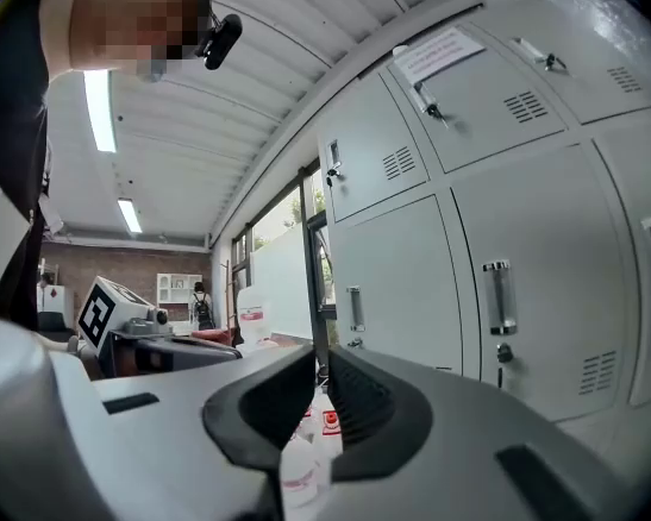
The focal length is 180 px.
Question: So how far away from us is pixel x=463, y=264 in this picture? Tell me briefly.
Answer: It's roughly 0.26 metres from the lens.

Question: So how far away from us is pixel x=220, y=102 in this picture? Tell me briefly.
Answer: It's roughly 1.15 metres from the lens.

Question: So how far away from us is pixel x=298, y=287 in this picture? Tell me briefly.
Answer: It's roughly 1.94 metres from the lens.

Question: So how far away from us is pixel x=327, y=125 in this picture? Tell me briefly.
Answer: It's roughly 0.53 metres from the lens.

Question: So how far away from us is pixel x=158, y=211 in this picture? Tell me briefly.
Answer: It's roughly 2.45 metres from the lens.

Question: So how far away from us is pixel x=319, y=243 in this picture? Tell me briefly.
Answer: It's roughly 1.67 metres from the lens.

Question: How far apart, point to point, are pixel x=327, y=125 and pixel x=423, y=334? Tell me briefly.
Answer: Around 0.66 metres, point to point.

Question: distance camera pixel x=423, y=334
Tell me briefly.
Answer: Its depth is about 0.30 metres.

